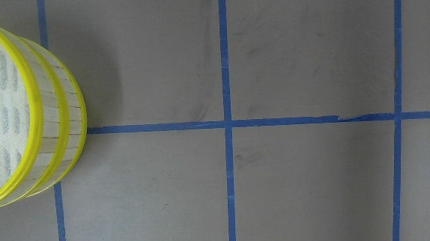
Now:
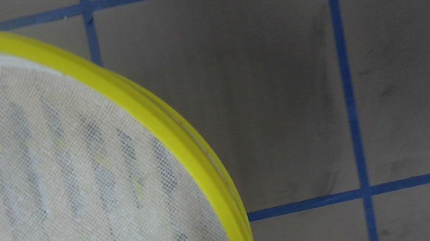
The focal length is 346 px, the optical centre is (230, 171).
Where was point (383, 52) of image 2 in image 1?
[254, 20]
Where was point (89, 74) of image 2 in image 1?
moved
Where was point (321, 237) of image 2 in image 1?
[190, 152]
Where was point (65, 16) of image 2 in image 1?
out of view
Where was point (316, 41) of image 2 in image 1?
[205, 5]
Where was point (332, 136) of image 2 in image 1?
[208, 78]
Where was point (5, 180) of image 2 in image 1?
out of view
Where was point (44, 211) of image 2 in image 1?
out of view
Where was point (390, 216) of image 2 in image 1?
[244, 145]
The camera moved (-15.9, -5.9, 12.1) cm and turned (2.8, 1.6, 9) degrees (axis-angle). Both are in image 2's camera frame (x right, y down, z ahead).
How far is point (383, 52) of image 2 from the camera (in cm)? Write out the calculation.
Same point in image 1: (254, 20)
Lens distortion: small
With the camera's turn undone = (254, 20) rotated by (-2.8, -1.6, -9) degrees = (222, 39)
Disparity in x = 222 − 383 = -161 px
Pixels from centre = 222 − 230 = -8 px
Depth = (focal length × move right − pixels from centre × move ahead) / disparity = (346 × (-15.9) − (-8) × 12.1) / (-161) = (-5501.4 − (-96.8)) / (-161) = -5404.6 / (-161) = 33.6 cm
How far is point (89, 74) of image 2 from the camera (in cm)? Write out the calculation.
Same point in image 1: it moved, so can't triangulate
Estimated depth ≈ 11.2 cm
